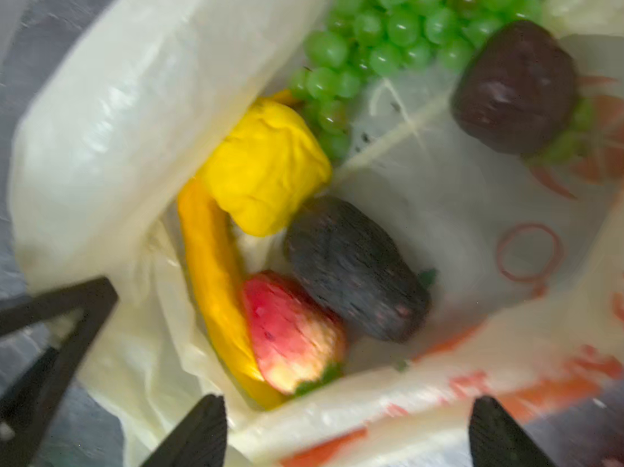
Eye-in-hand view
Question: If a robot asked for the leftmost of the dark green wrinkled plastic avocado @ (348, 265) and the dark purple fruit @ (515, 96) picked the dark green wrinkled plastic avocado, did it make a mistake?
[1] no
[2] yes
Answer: [1] no

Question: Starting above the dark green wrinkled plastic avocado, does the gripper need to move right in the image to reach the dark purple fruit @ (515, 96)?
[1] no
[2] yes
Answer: [2] yes

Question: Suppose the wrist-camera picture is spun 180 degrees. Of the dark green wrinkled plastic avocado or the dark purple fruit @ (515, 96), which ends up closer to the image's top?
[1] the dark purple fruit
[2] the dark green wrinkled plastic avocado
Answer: [2] the dark green wrinkled plastic avocado

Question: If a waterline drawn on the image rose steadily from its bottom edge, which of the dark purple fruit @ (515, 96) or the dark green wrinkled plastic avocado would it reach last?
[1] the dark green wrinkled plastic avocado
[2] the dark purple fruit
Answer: [2] the dark purple fruit

